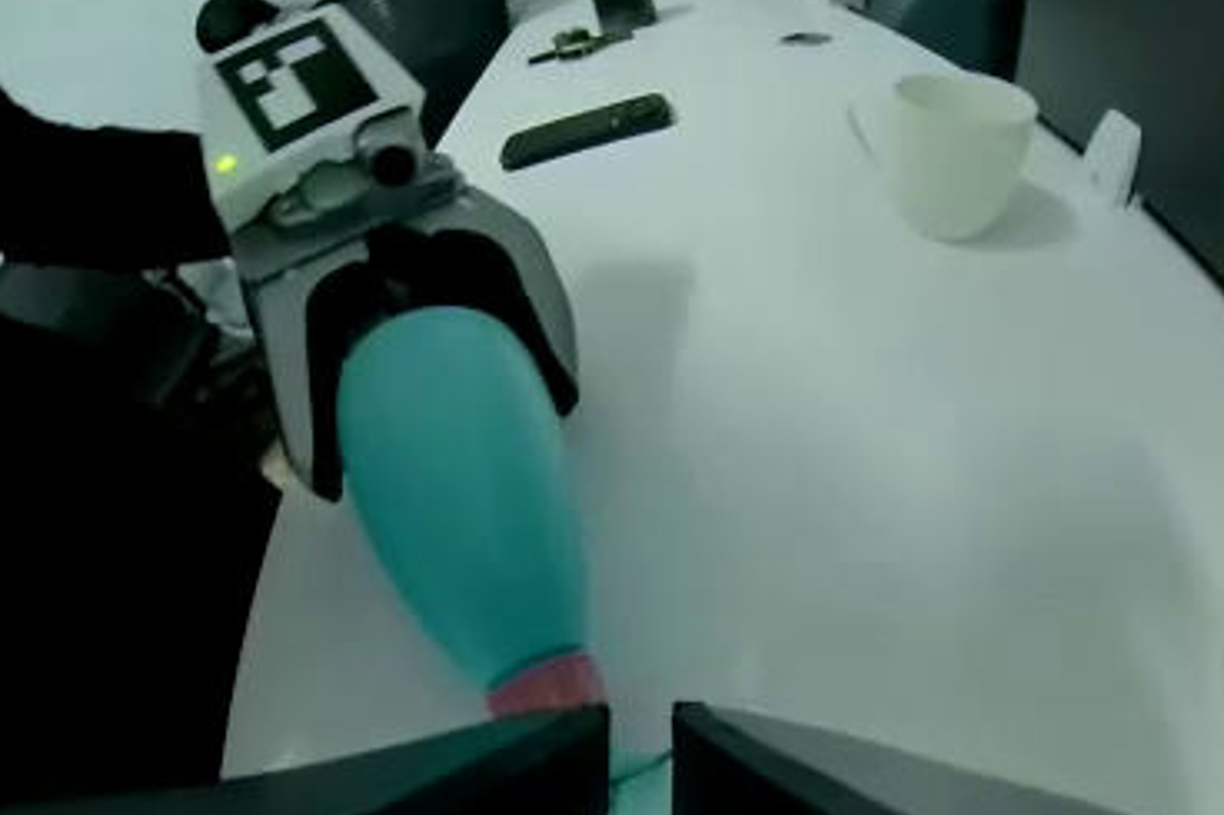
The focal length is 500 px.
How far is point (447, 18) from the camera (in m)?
0.925
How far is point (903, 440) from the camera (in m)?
0.204
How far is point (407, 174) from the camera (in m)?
0.180
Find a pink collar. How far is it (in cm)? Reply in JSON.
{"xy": [550, 683], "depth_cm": 15.0}
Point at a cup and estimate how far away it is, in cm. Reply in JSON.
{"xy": [949, 151], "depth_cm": 21.3}
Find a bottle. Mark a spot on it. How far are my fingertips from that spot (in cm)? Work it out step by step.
Where the fingertips would meet: at (610, 698), depth ≈ 10.7 cm
Bottle: at (460, 487), depth ≈ 15.5 cm
Ahead = object depth − fingertip depth = 15.5 − 10.7 = 4.8 cm
Right of the fingertips ≈ -5.1 cm
Down from the fingertips ≈ -4.5 cm
Straight-line distance = √(ahead² + right² + down²) = √(4.8² + (-5.1)² + (-4.5)²) = 8.3 cm
